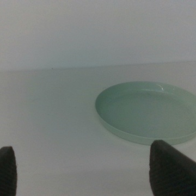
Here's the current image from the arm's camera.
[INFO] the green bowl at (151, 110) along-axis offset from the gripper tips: 29.7cm
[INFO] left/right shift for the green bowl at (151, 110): 12.9cm right
